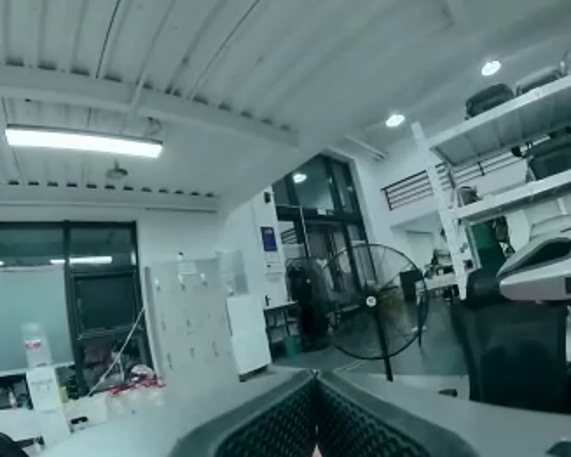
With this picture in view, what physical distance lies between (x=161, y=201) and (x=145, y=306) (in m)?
1.407

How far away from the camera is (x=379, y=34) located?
5.296 ft

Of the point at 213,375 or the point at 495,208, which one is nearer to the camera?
the point at 495,208

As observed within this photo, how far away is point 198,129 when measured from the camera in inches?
96.05

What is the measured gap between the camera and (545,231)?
3.233 feet

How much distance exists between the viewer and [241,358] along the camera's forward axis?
3.157m

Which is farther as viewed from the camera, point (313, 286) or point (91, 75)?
point (313, 286)

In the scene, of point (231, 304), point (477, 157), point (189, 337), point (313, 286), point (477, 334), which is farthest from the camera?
point (313, 286)

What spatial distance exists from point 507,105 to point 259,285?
3738mm

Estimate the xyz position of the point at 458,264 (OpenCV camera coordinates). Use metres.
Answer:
(0.860, 0.173, 1.140)

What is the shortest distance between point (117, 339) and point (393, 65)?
4.210 m

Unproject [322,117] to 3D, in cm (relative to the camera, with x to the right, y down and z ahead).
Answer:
(35.7, -113.2, 255.0)

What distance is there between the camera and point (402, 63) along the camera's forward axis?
1868mm

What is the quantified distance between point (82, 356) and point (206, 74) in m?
3.332

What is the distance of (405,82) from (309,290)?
342.9 cm

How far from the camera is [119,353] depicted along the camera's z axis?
9.242 ft

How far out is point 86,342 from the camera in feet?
8.693

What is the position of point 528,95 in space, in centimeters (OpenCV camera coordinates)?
(114.7, -67.3, 89.5)

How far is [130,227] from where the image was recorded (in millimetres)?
3436

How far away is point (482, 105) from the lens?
47.28 inches

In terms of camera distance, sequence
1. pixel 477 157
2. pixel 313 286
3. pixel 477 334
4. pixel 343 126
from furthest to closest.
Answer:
pixel 313 286 → pixel 343 126 → pixel 477 157 → pixel 477 334

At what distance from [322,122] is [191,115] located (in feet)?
4.152
